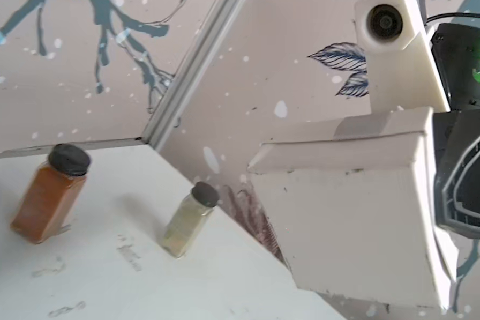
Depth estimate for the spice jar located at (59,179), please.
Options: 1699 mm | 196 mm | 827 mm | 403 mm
403 mm

